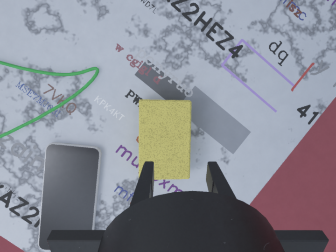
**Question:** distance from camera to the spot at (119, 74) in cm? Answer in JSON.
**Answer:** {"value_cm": 31.7}

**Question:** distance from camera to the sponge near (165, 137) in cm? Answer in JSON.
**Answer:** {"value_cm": 29.1}

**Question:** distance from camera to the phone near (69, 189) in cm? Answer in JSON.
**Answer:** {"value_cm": 31.6}

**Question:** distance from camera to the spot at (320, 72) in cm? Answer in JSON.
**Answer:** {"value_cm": 34.1}

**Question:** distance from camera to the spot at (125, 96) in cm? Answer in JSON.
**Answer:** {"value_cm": 32.0}

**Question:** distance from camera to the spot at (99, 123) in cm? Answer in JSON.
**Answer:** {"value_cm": 32.0}

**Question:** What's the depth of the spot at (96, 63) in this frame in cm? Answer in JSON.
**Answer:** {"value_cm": 31.3}

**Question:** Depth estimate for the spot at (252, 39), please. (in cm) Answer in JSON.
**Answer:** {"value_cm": 32.9}

